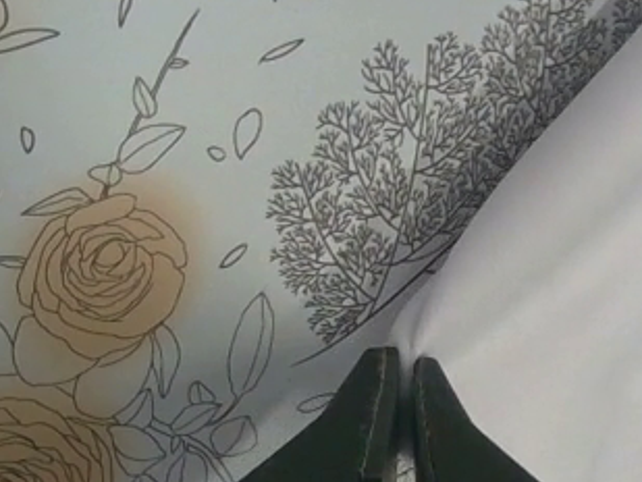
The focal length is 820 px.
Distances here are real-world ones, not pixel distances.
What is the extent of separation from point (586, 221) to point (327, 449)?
0.324 feet

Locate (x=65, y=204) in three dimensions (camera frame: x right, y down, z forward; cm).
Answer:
(-4.0, -0.6, 13.3)

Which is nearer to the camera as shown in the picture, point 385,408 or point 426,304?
point 385,408

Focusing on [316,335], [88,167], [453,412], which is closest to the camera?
[453,412]

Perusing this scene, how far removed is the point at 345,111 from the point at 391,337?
0.150ft

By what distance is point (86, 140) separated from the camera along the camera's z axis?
0.131 metres

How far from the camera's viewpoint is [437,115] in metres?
0.160

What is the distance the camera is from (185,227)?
0.143m

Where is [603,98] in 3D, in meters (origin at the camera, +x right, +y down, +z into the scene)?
(0.060, -0.030, 0.170)

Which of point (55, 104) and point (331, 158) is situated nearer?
point (55, 104)

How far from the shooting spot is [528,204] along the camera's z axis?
16.6 centimetres

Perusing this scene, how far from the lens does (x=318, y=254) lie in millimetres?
156

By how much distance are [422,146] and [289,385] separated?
0.176 ft

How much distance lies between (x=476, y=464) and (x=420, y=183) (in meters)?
0.081

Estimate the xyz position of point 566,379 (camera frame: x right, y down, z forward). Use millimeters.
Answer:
(56, 32, 181)

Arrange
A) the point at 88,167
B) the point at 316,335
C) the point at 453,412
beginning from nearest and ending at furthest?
the point at 453,412 → the point at 88,167 → the point at 316,335

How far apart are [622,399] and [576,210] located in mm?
53

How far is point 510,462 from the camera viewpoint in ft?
0.297

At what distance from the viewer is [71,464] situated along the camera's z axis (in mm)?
145

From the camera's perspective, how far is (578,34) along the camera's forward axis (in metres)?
0.170

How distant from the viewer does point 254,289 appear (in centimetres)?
15.2

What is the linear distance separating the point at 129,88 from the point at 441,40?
0.194 feet
